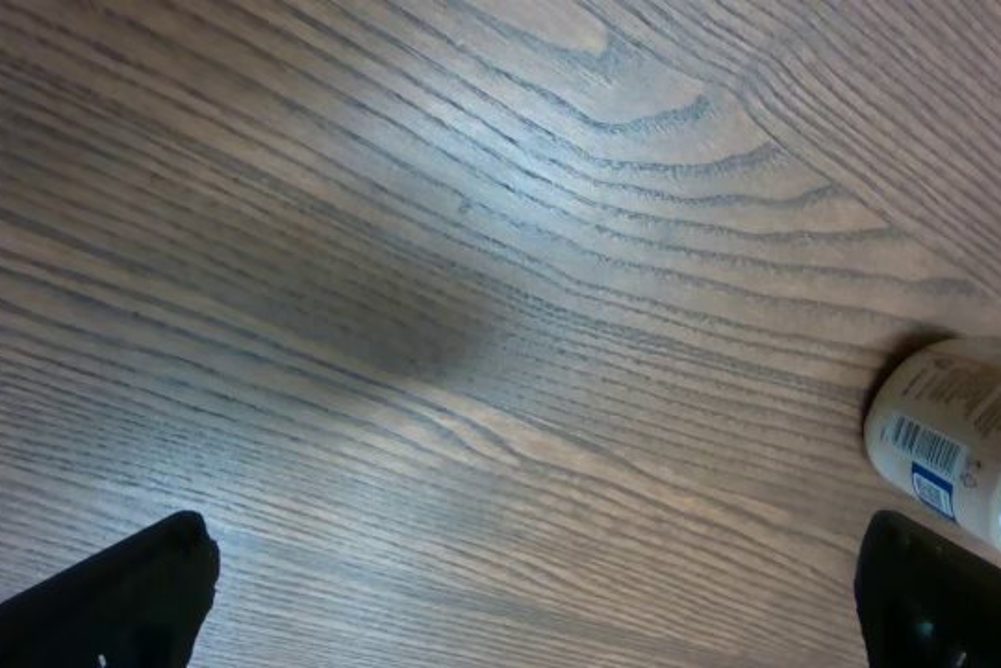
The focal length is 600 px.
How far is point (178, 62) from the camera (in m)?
0.15
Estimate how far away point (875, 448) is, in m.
0.24
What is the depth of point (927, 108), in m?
0.21
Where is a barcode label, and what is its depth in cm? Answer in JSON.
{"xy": [920, 442], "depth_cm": 22.3}
